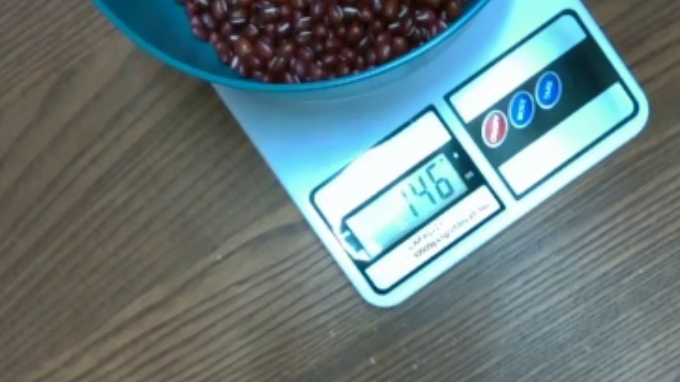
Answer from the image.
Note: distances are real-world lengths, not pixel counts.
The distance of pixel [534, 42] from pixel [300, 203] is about 12.4 cm.
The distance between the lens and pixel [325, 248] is 28.7 cm.
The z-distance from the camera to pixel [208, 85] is 30.9 cm.
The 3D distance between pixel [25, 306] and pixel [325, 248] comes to 15.0 cm.
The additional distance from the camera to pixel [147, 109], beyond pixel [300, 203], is 4.1 cm.
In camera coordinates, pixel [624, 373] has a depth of 25.8 cm.
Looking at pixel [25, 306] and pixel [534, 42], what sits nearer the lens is pixel [534, 42].
